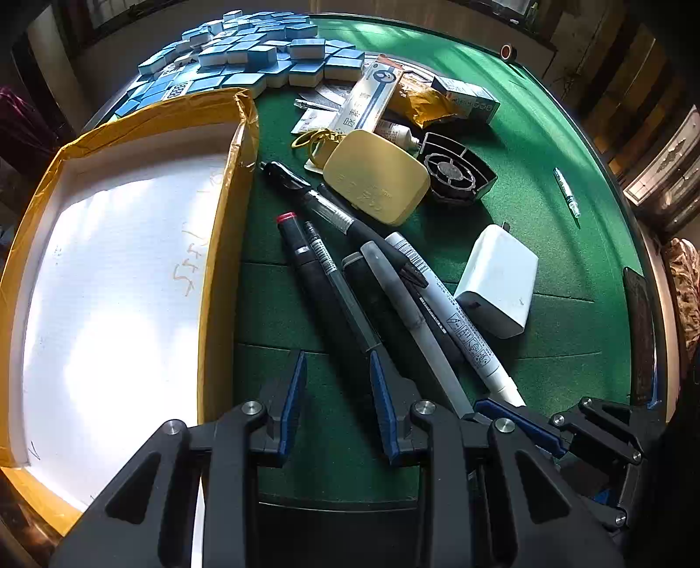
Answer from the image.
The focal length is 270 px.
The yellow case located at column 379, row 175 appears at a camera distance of 15 cm.
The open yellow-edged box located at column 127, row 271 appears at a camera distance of 14 cm.
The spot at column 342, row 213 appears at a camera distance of 15 cm.
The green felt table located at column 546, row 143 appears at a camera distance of 25 cm.
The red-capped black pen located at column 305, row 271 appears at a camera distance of 14 cm.
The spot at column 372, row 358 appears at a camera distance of 11 cm.
